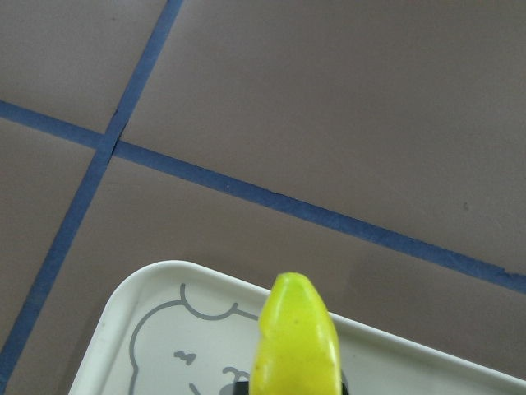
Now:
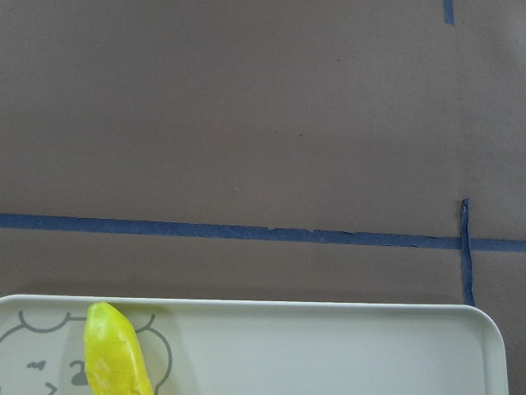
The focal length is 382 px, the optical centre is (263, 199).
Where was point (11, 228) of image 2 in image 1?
[196, 183]
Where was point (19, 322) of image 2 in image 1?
[178, 297]
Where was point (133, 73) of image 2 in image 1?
[368, 40]
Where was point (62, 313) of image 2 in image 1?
[230, 301]
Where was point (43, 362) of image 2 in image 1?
[194, 356]
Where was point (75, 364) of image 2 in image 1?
[229, 371]
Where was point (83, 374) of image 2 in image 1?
[237, 385]
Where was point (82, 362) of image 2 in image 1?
[239, 371]
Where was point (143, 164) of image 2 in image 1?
[359, 147]
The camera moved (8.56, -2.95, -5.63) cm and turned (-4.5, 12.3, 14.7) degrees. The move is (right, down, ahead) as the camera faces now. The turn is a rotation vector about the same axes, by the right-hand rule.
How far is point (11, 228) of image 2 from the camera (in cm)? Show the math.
Same point in image 1: (196, 183)
Lens distortion: small
Without the rotation = (196, 183) rotated by (4.5, -12.3, -14.7) degrees = (101, 181)
Disparity in x = 101 - 11 = 90 px
Pixels from centre = 101 - 263 = -162 px
Depth = (focal length × move right - pixels from centre × move ahead) / disparity = (382 × 8.56 - (-162) × (-5.63)) / 90 = (3269.92 - 912.06) / 90 = 2357.86 / 90 = 26.2 cm
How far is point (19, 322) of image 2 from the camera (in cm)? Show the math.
Same point in image 1: (178, 297)
Lens distortion: small
Without the rotation = (178, 297) rotated by (4.5, -12.3, -14.7) degrees = (116, 301)
Disparity in x = 116 - 19 = 97 px
Pixels from centre = 116 - 263 = -147 px
Depth = (focal length × move right - pixels from centre × move ahead) / disparity = (382 × 8.56 - (-147) × (-5.63)) / 97 = (3269.92 - 827.61) / 97 = 2442.31 / 97 = 25.2 cm
